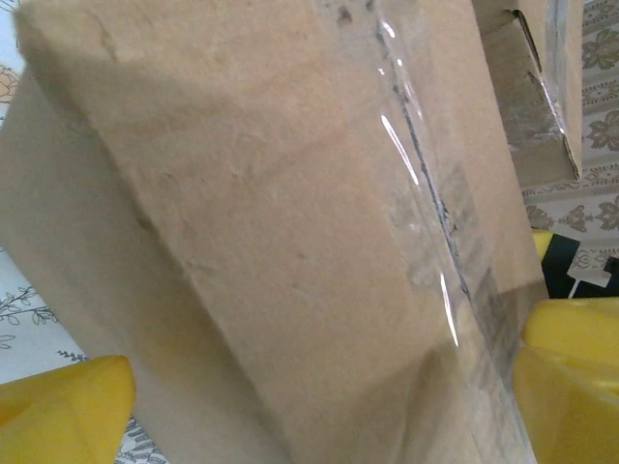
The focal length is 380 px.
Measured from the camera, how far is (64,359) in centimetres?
17.4

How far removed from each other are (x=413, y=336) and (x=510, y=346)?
54mm

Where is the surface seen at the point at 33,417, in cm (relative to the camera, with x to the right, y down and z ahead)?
(-4.9, 3.2, 6.5)

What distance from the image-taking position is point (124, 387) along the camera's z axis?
0.09 m

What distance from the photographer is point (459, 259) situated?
0.10 metres

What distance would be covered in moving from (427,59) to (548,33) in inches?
8.16

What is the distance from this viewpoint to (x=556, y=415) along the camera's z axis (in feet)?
0.25

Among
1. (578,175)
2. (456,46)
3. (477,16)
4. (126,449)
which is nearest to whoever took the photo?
(456,46)

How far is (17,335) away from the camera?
0.533 feet

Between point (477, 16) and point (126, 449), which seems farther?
point (477, 16)

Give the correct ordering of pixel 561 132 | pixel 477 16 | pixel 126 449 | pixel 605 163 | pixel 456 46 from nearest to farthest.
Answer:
pixel 456 46
pixel 126 449
pixel 477 16
pixel 561 132
pixel 605 163

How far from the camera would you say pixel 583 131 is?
2.151ft

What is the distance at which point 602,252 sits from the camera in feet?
2.08

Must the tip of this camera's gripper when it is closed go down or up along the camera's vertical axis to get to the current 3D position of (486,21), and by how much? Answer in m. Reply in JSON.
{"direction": "up", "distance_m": 0.150}

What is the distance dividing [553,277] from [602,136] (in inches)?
23.27

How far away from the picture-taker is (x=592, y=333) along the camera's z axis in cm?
10.2

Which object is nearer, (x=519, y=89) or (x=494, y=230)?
(x=494, y=230)

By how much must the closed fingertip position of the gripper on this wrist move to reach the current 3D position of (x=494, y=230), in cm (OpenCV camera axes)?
(5.7, -3.5, 2.8)

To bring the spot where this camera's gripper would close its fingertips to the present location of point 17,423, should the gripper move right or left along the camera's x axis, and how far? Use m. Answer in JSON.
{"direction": "left", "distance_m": 0.052}

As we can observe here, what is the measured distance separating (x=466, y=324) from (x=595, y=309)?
0.04 metres

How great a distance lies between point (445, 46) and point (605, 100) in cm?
72.1

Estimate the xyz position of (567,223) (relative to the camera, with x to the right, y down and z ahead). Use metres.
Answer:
(0.457, -0.016, 0.670)

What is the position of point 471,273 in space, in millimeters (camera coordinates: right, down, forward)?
(46, 12, 109)

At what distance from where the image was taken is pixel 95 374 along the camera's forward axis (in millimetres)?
81

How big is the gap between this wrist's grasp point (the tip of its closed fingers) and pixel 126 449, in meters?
0.16

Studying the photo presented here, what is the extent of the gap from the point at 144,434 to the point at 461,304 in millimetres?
181
